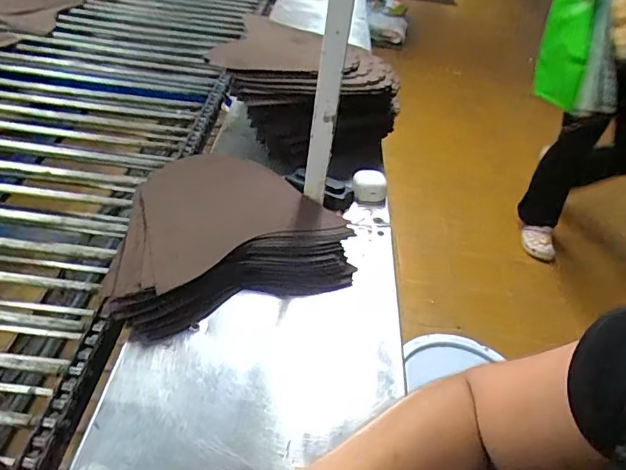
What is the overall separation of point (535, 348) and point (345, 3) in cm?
180.5

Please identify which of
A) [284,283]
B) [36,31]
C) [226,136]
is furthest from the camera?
[36,31]

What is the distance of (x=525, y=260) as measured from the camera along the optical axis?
1.90 m

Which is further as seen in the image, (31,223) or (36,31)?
(36,31)

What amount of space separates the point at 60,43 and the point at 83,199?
2.140ft

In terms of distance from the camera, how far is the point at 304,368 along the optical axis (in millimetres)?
522

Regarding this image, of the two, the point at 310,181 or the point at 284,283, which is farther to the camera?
the point at 310,181

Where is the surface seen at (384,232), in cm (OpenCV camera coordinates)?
(10.4, -0.4, 71.7)

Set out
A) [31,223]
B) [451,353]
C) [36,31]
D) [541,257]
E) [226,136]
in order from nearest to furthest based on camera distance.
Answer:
[31,223] → [226,136] → [451,353] → [36,31] → [541,257]

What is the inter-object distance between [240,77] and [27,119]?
0.41 meters

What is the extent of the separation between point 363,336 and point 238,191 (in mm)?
283

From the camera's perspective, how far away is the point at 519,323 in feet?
6.50

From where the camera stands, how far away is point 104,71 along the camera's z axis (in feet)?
3.58

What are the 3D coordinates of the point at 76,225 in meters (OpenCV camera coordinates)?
(-0.317, -0.013, 0.665)

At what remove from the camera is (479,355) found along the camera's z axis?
3.462 feet

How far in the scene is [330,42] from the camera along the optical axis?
0.56 metres

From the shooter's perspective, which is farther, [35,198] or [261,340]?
[35,198]

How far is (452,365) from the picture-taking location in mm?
1032

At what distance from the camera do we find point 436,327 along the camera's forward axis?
166.4cm

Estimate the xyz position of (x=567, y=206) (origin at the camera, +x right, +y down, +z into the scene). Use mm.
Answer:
(977, -109, 1909)

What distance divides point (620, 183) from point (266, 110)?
1819 mm

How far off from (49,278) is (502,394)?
1.693 ft

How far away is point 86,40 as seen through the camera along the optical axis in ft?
3.98
